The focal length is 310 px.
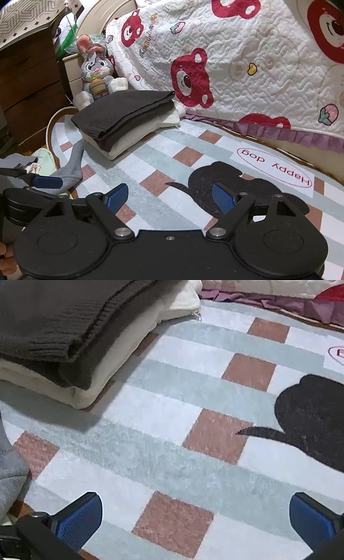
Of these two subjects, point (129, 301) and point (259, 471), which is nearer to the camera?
point (259, 471)

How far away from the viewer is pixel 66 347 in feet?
1.03

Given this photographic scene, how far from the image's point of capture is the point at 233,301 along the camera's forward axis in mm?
601

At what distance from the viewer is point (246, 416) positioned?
399mm

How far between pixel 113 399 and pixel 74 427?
0.224 feet

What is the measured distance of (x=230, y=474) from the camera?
0.34m

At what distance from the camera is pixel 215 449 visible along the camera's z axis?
367 millimetres

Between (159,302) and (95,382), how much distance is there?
0.19 metres

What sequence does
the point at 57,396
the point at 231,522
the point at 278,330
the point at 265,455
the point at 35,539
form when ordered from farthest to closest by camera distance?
the point at 278,330, the point at 57,396, the point at 265,455, the point at 231,522, the point at 35,539

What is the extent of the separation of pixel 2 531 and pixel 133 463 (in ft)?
0.91

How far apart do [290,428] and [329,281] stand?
31.9 cm

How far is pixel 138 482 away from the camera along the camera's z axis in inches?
13.55

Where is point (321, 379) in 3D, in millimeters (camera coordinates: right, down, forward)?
(227, -63, 442)

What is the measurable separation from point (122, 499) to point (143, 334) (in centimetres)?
26.2

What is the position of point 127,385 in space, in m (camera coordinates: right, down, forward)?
(-0.063, -0.050, 0.448)

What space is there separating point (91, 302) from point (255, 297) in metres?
0.36

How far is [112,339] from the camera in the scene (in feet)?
1.27

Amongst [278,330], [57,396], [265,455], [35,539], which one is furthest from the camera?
[278,330]

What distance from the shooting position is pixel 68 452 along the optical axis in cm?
37.5

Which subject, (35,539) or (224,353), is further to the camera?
(224,353)

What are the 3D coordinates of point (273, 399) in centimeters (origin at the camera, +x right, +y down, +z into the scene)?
(13.8, -2.8, 41.7)

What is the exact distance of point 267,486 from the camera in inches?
13.03
